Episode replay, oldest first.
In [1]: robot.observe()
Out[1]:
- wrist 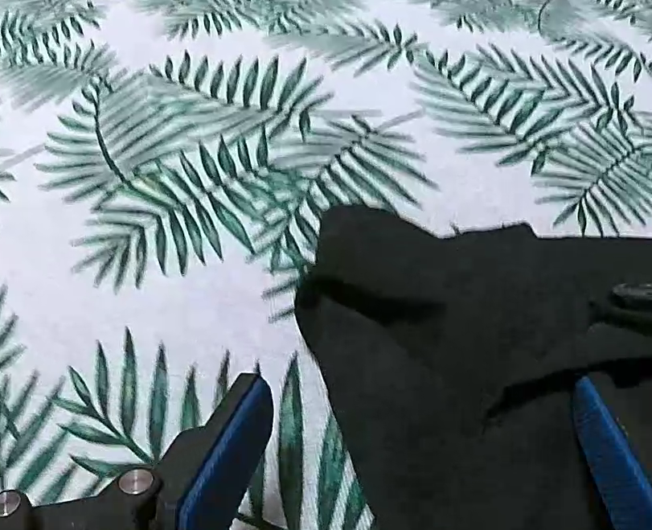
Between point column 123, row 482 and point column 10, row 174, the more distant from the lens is point column 10, row 174.
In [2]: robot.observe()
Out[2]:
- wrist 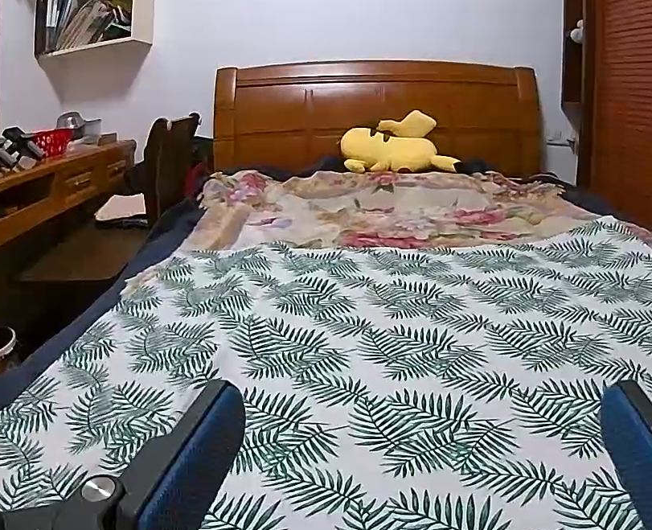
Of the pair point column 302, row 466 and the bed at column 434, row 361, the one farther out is the bed at column 434, row 361.
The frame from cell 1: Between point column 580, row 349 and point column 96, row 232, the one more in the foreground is point column 580, row 349.
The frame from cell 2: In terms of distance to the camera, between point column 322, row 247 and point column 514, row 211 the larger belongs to point column 514, row 211.
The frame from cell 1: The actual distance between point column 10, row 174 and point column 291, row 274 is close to 6.3in.
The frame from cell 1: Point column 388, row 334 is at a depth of 6.0in.
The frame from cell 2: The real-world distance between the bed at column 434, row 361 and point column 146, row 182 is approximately 44.3in.
